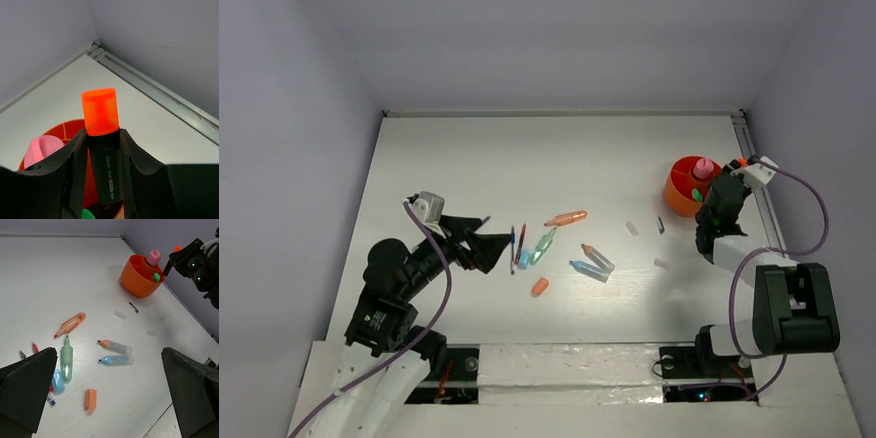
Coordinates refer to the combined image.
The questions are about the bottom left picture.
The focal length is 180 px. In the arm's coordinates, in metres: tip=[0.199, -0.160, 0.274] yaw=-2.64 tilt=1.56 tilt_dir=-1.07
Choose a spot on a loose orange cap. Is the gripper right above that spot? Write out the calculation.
Loose orange cap: pixel (90, 398)
Spot straight below the gripper: (55, 417)
Offset right in the image ≈ 0.061 m
Offset up in the image ≈ 0.041 m
Image right, in the arm's axes = (cos(yaw), sin(yaw)) = (cos(-2.64), sin(-2.64)) = (-0.877, -0.481)
Image up, in the arm's axes = (-sin(yaw), cos(yaw)) = (0.481, -0.877)
Move = offset right * image right + offset up * image up = 0.061 * (-0.877, -0.481) + 0.041 * (0.481, -0.877) = (-0.034, -0.065) m
New position = tip + move = (0.199, -0.160) + (-0.034, -0.065) = (0.165, -0.225) m
Length of the move = sqrt((-0.034)^2 + (-0.065)^2) = 0.073 m
Lined up (within 0.02 m)? 0.073 >= 0.02, so no
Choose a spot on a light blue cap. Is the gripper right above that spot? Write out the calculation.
Light blue cap: pixel (58, 381)
Spot straight below the gripper: (55, 417)
Offset right in the image ≈ -0.009 m
Offset up in the image ≈ 0.067 m
Image right, in the arm's axes = (cos(yaw), sin(yaw)) = (cos(-2.64), sin(-2.64)) = (-0.877, -0.481)
Image up, in the arm's axes = (-sin(yaw), cos(yaw)) = (0.481, -0.877)
Move = offset right * image right + offset up * image up = -0.009 * (-0.877, -0.481) + 0.067 * (0.481, -0.877) = (0.040, -0.054) m
New position = tip + move = (0.199, -0.160) + (0.040, -0.054) = (0.239, -0.214) m
Length of the move = sqrt(0.040^2 + (-0.054)^2) = 0.067 m
Lined up (within 0.02 m)? 0.067 >= 0.02, so no
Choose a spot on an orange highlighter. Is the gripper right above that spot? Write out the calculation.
Orange highlighter: pixel (70, 324)
Spot straight below the gripper: (55, 417)
Offset right in the image ≈ -0.011 m, after correcting for the viewing angle (in raw pixels, the point is right of the landing spot)
Offset up in the image ≈ 0.219 m
Image right, in the arm's axes = (cos(yaw), sin(yaw)) = (cos(-2.64), sin(-2.64)) = (-0.877, -0.481)
Image up, in the arm's axes = (-sin(yaw), cos(yaw)) = (0.481, -0.877)
Move = offset right * image right + offset up * image up = -0.011 * (-0.877, -0.481) + 0.219 * (0.481, -0.877) = (0.115, -0.187) m
New position = tip + move = (0.199, -0.160) + (0.115, -0.187) = (0.314, -0.347) m
Length of the move = sqrt(0.115^2 + (-0.187)^2) = 0.220 m
Lined up (within 0.02 m)? 0.220 >= 0.02, so no
